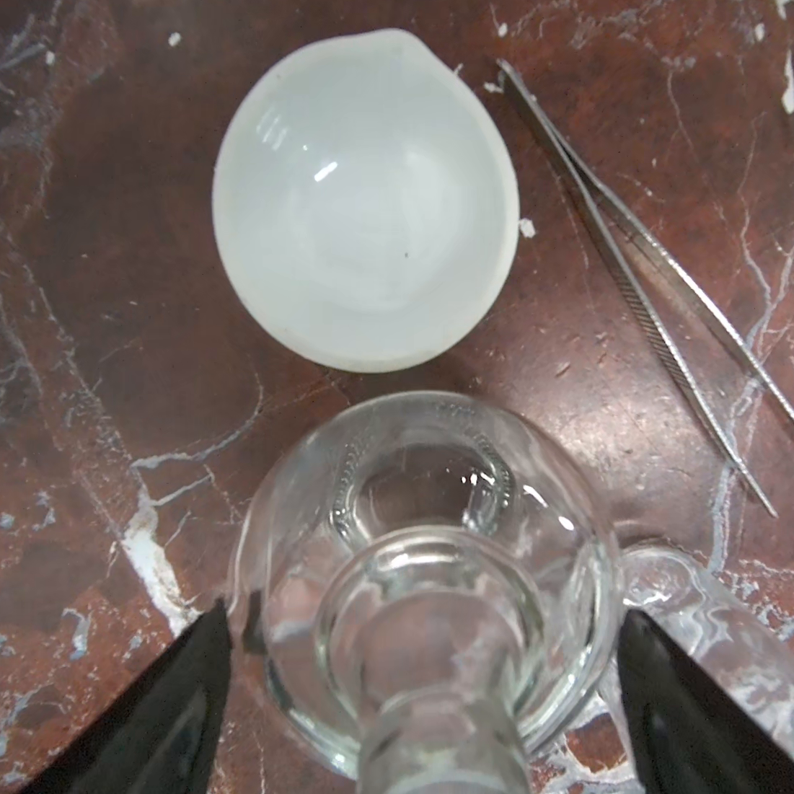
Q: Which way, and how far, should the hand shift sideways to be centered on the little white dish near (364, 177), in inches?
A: Left 0.5 inches.
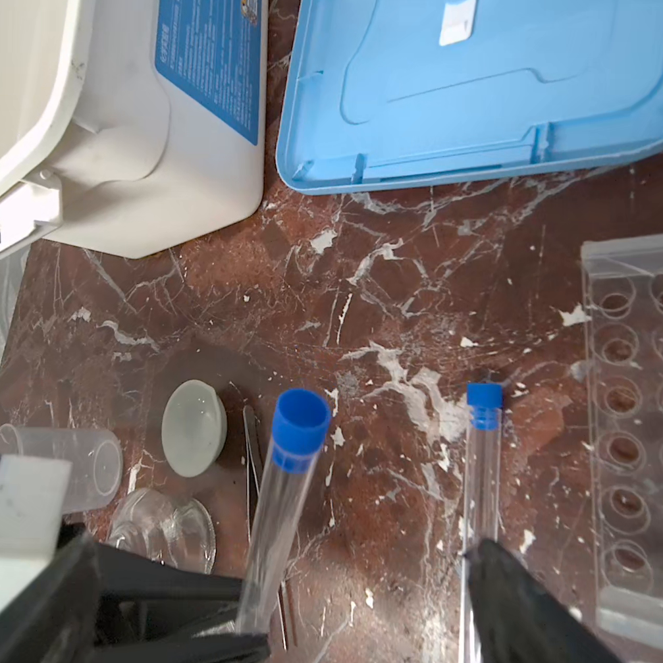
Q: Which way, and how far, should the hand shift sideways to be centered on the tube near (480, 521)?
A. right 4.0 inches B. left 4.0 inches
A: A.
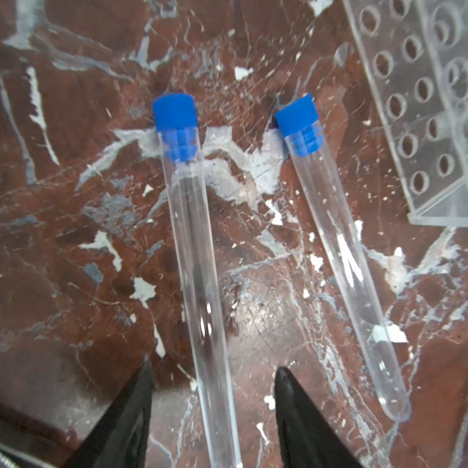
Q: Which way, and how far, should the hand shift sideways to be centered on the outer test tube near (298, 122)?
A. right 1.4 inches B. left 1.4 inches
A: A.
